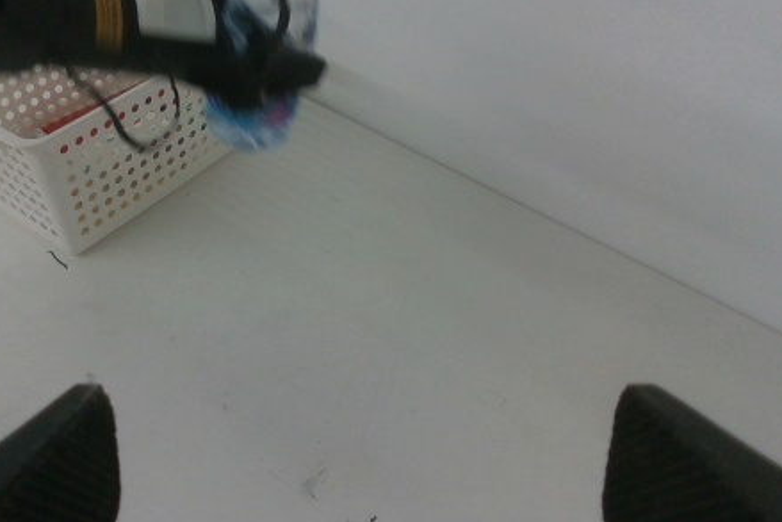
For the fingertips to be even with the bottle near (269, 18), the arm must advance thirty-nine centimetres.
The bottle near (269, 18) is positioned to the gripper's left.
